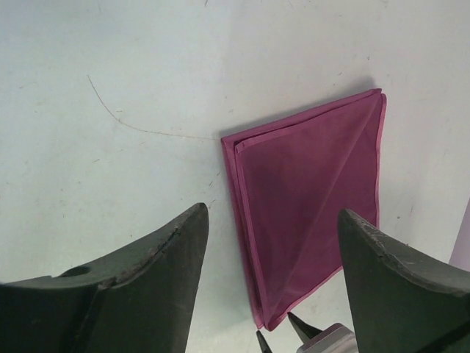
how much distance between gripper fingers and the fabric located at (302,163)
1) 21.5cm
2) 12.3cm
3) 37.5cm
-> 1) 21.5cm
